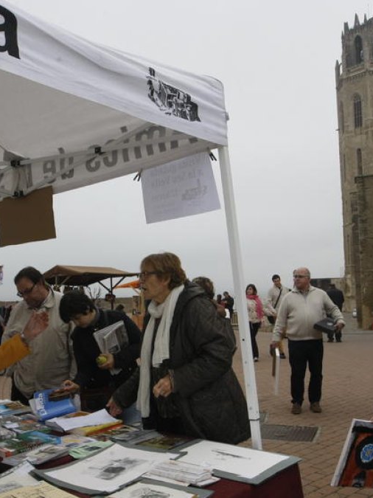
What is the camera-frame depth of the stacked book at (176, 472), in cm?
249.0
